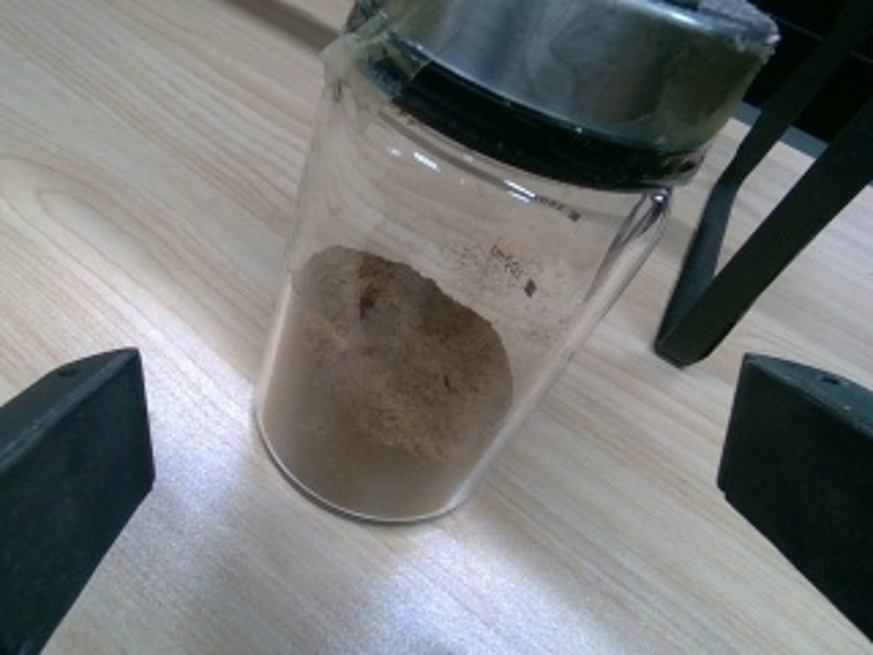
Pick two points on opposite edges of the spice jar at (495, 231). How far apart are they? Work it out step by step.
Actual span ~ 5.4 cm
Endpoints: (318, 125), (613, 301)
Span in pixels = sqrt((613 - 318)**2 + (301 - 125)**2) = 344 px
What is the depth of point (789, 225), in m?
0.160
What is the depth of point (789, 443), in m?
0.078
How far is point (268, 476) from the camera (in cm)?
13.0
